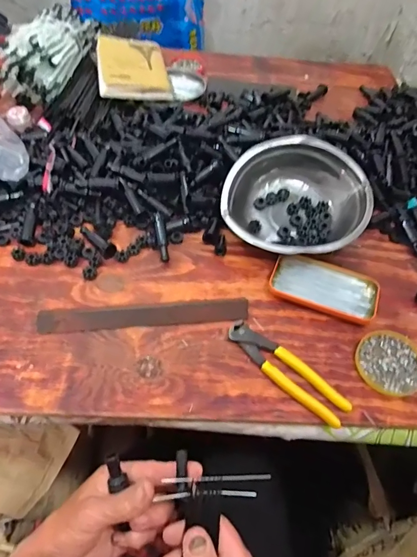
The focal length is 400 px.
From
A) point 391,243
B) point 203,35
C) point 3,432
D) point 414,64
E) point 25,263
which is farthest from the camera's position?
point 203,35

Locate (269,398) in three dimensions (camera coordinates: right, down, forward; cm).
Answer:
(7.0, 13.9, 46.9)

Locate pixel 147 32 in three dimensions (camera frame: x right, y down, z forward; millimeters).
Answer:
(-231, -935, 1540)

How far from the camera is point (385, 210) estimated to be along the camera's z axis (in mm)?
662

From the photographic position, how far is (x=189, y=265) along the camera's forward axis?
23.05 inches

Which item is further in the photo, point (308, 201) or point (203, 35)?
point (203, 35)

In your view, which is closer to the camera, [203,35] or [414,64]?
[414,64]

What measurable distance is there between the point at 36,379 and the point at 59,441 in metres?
0.354

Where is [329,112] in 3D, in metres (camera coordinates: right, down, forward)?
(0.261, -0.358, 0.874)

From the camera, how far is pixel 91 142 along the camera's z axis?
0.710 metres

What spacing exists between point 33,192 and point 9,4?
148.5cm

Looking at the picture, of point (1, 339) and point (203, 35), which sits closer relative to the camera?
point (1, 339)

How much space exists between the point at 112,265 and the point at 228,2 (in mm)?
1595

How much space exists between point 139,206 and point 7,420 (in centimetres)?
33.9

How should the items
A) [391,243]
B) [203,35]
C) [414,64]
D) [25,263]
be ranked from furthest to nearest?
[203,35] > [414,64] > [391,243] > [25,263]

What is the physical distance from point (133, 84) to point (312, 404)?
699 mm

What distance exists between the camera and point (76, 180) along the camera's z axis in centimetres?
63.6

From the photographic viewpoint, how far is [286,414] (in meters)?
0.465

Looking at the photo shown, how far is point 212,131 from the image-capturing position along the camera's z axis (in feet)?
2.285

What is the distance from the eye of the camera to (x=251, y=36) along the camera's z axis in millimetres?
1788

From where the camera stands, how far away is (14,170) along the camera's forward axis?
641 mm

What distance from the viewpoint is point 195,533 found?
33.2 centimetres

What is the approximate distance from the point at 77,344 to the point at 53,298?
8.5cm
